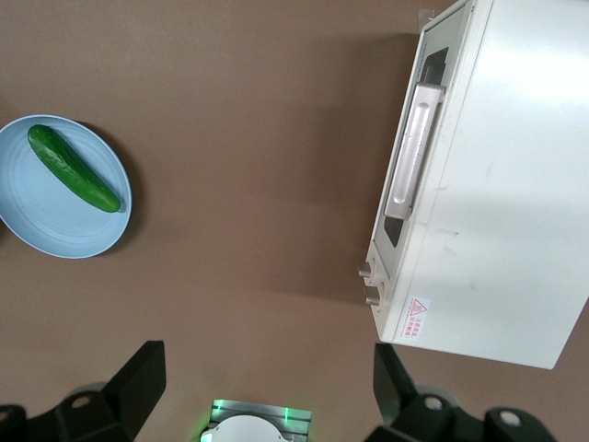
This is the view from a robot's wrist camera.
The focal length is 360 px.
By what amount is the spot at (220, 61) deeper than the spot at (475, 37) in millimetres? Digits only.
200

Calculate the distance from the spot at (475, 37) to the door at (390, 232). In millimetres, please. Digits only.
226

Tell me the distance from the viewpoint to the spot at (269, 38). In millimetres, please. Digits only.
490

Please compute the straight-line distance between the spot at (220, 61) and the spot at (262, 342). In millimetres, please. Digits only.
476

